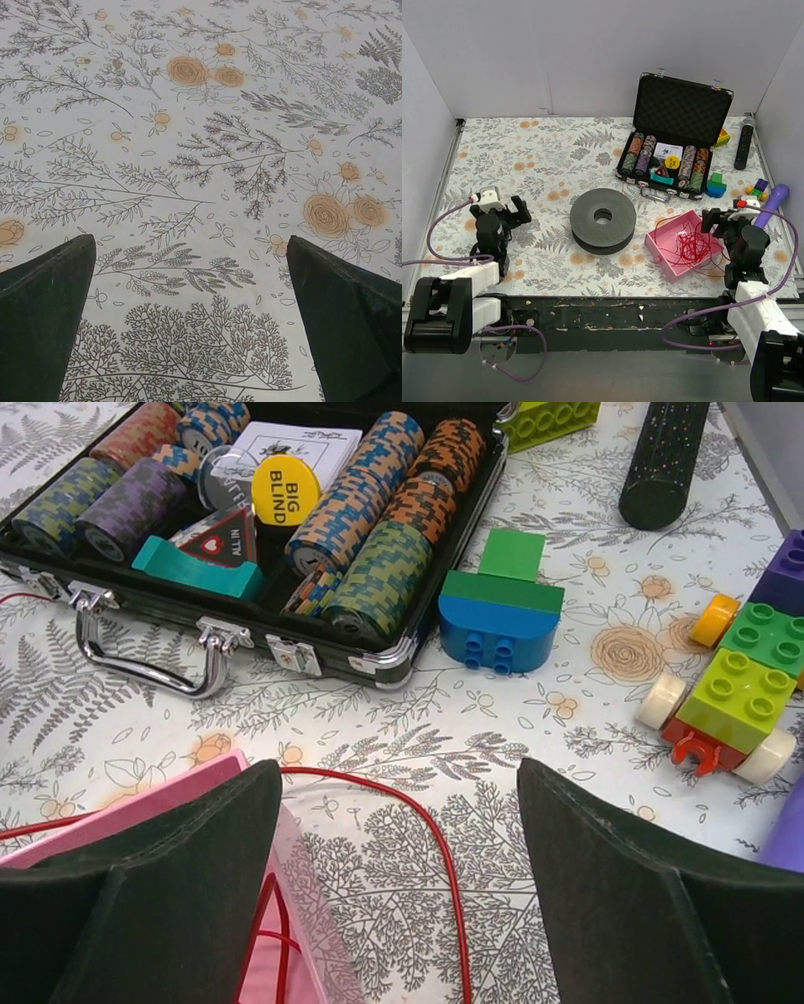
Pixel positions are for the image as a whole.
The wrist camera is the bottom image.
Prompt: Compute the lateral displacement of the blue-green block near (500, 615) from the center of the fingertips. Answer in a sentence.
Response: My estimate is 5.1 centimeters to the right.

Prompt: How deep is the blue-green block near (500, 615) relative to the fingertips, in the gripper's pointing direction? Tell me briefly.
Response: The blue-green block near (500, 615): 11.9 centimeters.

